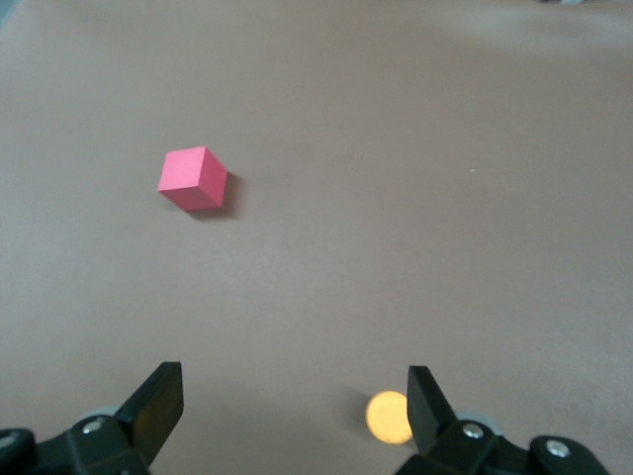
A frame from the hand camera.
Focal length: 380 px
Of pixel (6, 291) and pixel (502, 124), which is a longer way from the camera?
pixel (6, 291)
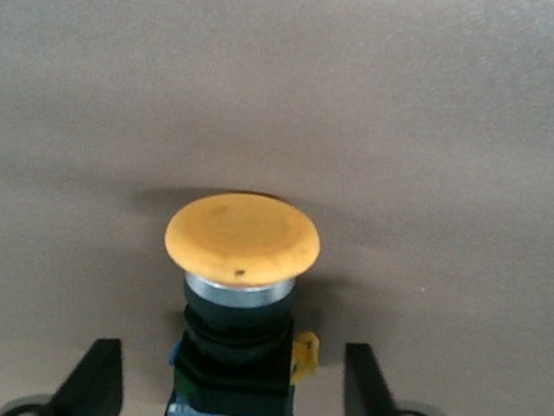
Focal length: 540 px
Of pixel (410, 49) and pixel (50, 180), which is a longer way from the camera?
pixel (50, 180)
